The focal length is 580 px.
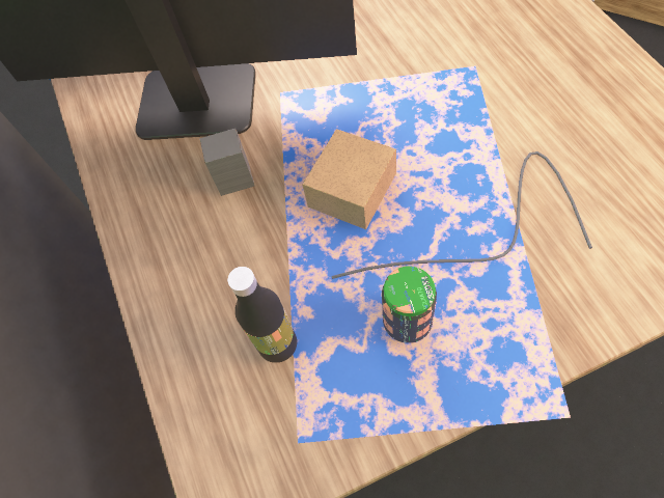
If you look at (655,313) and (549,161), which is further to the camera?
(549,161)

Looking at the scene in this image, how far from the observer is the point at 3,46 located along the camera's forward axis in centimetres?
96.5

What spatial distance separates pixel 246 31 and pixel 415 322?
1.792ft

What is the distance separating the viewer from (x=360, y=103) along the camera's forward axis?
1.053 meters

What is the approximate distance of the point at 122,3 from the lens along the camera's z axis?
2.921 ft

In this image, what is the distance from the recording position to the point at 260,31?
3.084 feet

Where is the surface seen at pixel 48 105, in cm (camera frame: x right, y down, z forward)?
(-111.6, -56.5, 225.0)

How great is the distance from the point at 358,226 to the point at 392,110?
0.807ft

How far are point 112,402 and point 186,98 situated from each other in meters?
0.600

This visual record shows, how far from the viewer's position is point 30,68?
1.011m

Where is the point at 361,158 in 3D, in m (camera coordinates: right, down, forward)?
(0.047, -0.143, 0.911)

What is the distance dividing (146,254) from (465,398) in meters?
0.548

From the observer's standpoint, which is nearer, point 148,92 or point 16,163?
point 148,92

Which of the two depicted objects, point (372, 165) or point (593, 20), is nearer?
point (372, 165)

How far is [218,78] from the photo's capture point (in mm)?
1104

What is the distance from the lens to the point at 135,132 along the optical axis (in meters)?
1.074

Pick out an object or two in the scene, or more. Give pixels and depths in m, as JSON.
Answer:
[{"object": "bottle", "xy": [261, 316], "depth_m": 0.705}, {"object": "monitor", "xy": [165, 48], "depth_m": 0.936}, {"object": "box", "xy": [226, 162], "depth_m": 0.916}]

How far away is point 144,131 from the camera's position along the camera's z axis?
1060 mm
